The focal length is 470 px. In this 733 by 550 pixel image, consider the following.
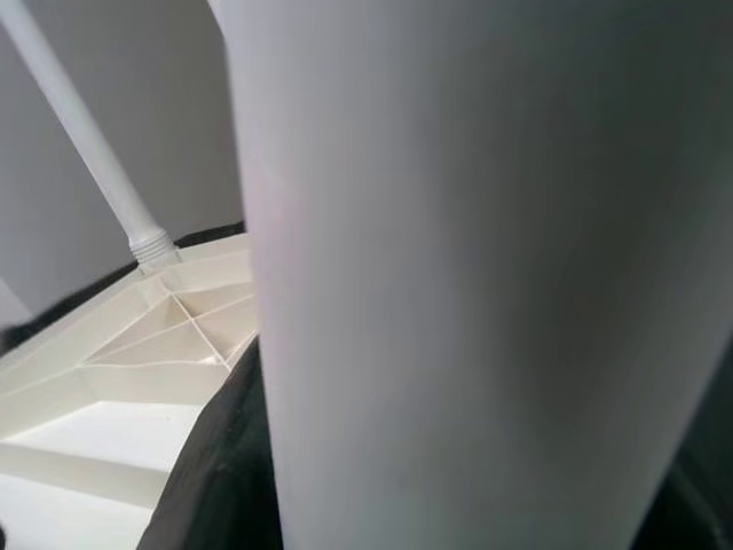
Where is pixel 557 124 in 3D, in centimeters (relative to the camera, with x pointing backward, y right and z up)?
(-4.5, 1.9, 1.4)

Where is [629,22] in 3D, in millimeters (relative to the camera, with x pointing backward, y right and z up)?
(-42, 24, 23)

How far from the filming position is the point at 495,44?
0.044 m

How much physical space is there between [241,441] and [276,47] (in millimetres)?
53

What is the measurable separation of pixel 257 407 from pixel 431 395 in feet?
0.082

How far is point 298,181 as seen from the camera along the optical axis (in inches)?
2.05

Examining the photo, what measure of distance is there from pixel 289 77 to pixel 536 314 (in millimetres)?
39

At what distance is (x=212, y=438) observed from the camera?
0.062 meters

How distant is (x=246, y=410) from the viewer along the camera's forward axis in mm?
64

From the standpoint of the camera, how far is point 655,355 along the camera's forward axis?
5.5 cm

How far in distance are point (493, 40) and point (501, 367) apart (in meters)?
0.035

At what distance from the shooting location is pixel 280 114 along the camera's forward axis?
0.192 feet

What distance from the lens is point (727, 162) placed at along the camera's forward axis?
0.155ft

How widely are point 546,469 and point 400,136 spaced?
4.5cm

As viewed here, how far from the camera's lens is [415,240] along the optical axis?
0.052 meters

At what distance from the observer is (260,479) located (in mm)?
60

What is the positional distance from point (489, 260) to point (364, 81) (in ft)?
0.074

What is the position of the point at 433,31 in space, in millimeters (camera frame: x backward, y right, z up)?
(-45, 7, 23)
